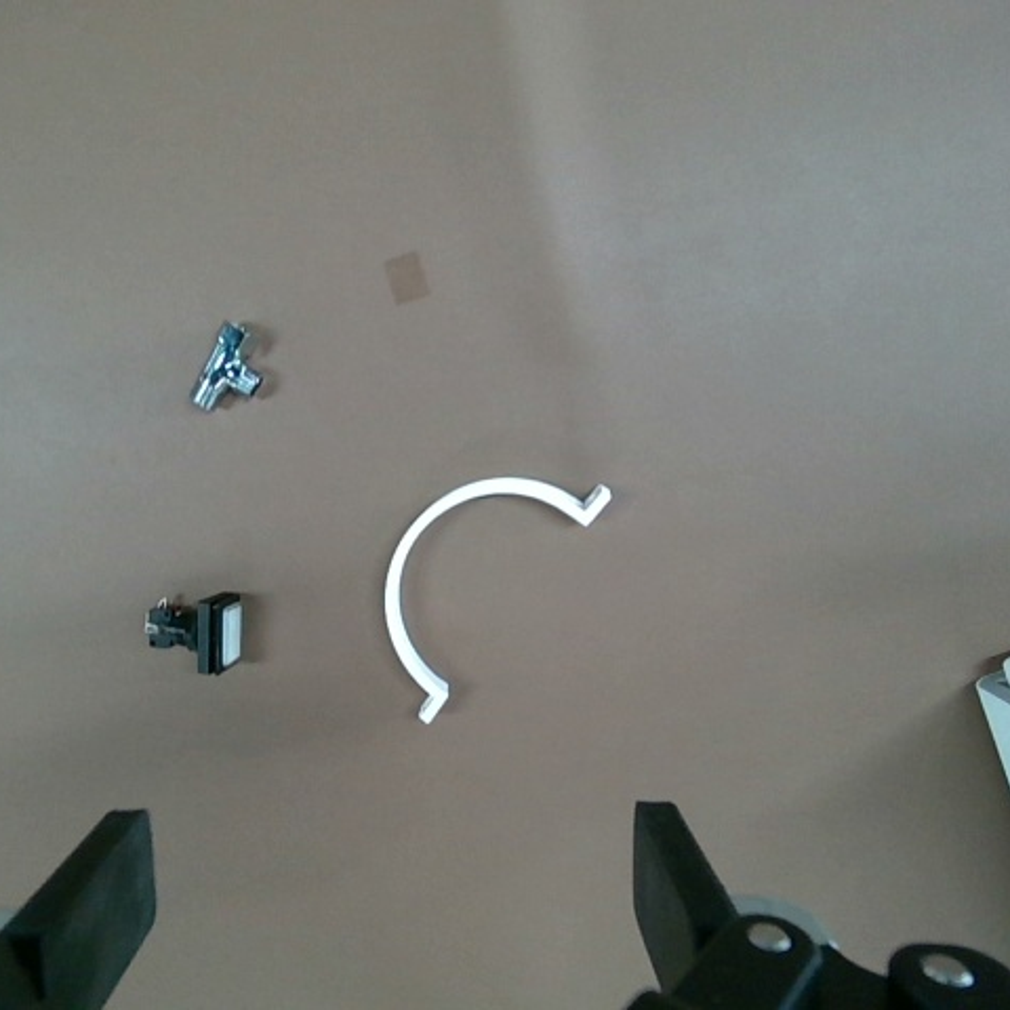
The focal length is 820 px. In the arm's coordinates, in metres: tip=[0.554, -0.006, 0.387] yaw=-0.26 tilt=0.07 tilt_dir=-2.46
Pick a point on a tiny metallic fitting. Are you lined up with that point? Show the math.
Tiny metallic fitting: pixel (224, 367)
Where the gripper would land: (457, 522)
Gap right in the picture ~ -0.152 m
Gap up in the picture ~ 0.107 m
Picture right, in the arm's axes = (cos(yaw), sin(yaw)) = (cos(-0.26), sin(-0.26)) = (0.966, -0.257)
Picture up, in the arm's axes = (-sin(yaw), cos(yaw)) = (0.257, 0.966)
Move = gap right * picture right + gap up * picture up = -0.152 * (0.966, -0.257) + 0.107 * (0.257, 0.966) = (-0.119, 0.142) m
New position = tip + move = (0.554, -0.006) + (-0.119, 0.142) = (0.435, 0.136) m
Length of the move = sqrt((-0.119)**2 + 0.142**2) = 0.185 m
Lined up (within 0.02 m)? 0.185 >= 0.02, so no
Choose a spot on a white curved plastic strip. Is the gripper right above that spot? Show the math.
White curved plastic strip: pixel (396, 586)
Where the gripper would land: (457, 522)
Gap right in the picture ~ -0.041 m
Gap up in the picture ~ -0.041 m
Picture right, in the arm's axes = (cos(yaw), sin(yaw)) = (cos(-0.26), sin(-0.26)) = (0.966, -0.257)
Picture up, in the arm's axes = (-sin(yaw), cos(yaw)) = (0.257, 0.966)
Move = gap right * picture right + gap up * picture up = -0.041 * (0.966, -0.257) + (-0.041) * (0.257, 0.966) = (-0.050, -0.029) m
New position = tip + move = (0.554, -0.006) + (-0.050, -0.029) = (0.504, -0.035) m
Length of the move = sqrt((-0.050)**2 + (-0.029)**2) = 0.058 m
Lined up (within 0.02 m)? 0.058 >= 0.02, so no
